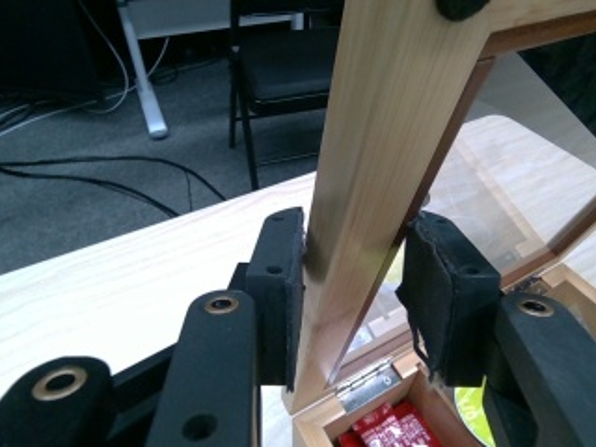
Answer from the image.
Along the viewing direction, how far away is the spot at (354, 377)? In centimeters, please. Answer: about 22.9 cm
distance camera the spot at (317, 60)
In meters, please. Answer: about 1.194 m
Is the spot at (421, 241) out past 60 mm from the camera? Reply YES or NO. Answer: YES
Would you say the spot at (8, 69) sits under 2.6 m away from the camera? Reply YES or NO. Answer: YES
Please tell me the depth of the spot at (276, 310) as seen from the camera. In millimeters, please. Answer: about 79 mm
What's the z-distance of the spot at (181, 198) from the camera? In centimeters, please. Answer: about 138.8 cm
